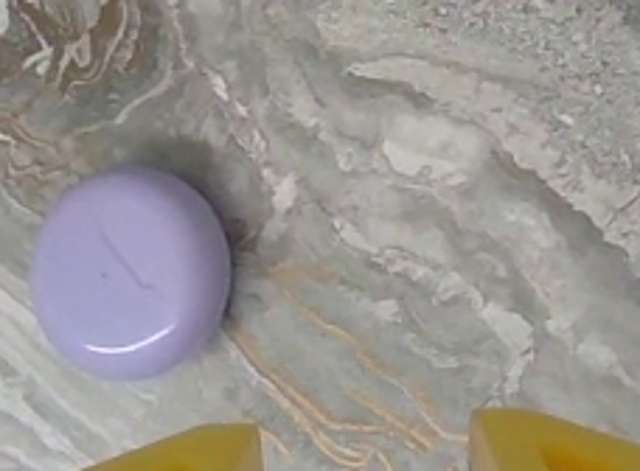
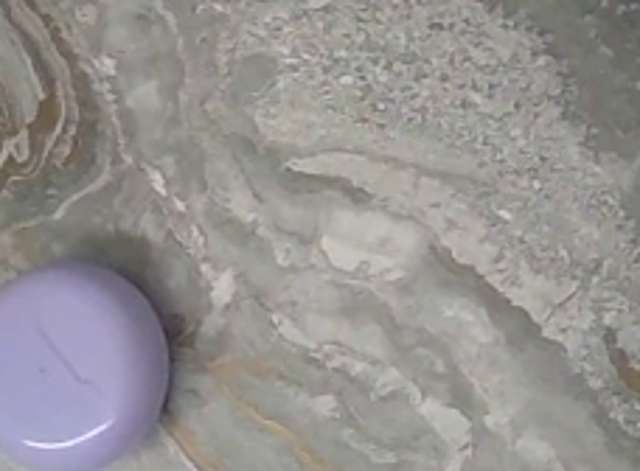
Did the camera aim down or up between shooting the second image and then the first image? down
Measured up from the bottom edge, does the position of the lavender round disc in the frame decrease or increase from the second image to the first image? increase
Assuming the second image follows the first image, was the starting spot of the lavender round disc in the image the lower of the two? no
